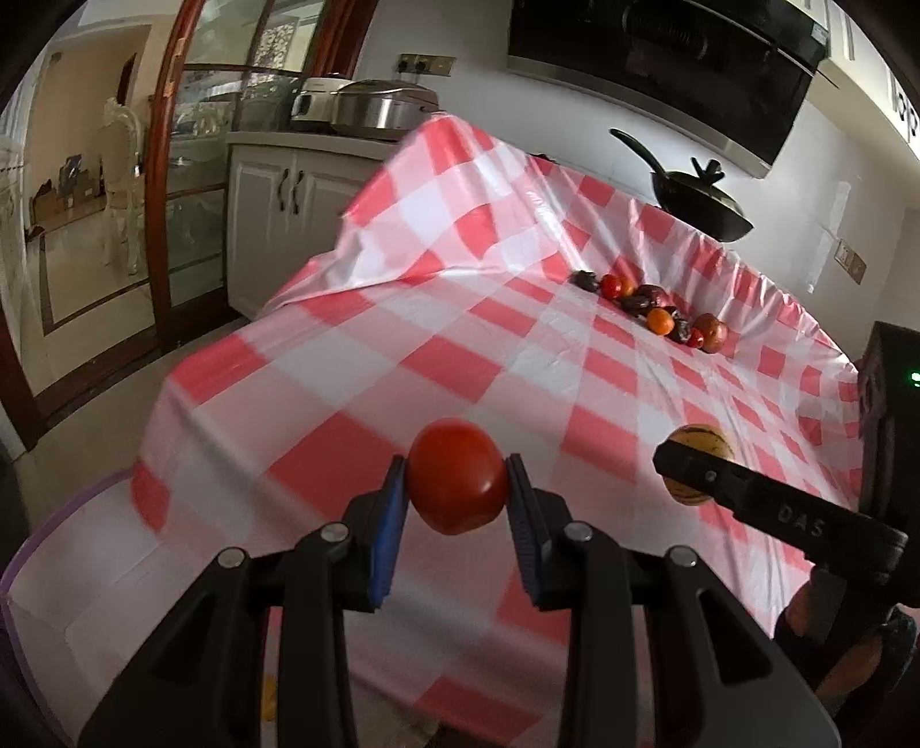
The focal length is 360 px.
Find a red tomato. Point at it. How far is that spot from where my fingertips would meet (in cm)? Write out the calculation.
Where the fingertips would meet: at (458, 471), depth ~ 13.1 cm
Red tomato: at (455, 468), depth ~ 10.0 cm
Ahead = object depth - fingertip depth = 10.0 - 13.1 = -3.1 cm
Right of the fingertips ~ -0.1 cm
Down from the fingertips ~ -0.9 cm
Straight-line distance = sqrt(ahead**2 + right**2 + down**2) = sqrt((-3.1)**2 + (-0.1)**2 + (-0.9)**2) = 3.2 cm
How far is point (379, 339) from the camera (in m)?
0.247
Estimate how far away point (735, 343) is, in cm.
51.7
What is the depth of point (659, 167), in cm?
58.7
